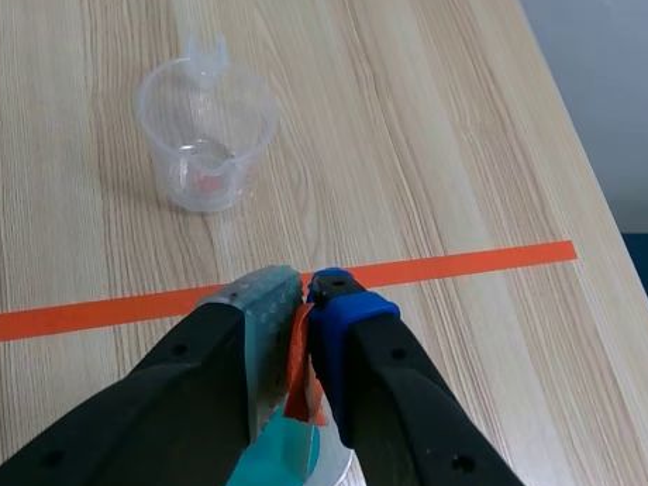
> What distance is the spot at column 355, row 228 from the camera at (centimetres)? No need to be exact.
48
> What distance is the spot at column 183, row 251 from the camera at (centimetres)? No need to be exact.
44
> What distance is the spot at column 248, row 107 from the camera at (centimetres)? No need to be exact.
43
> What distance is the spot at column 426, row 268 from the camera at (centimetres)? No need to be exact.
48
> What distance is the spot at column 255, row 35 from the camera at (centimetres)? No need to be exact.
54
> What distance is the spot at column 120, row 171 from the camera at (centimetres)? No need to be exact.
45
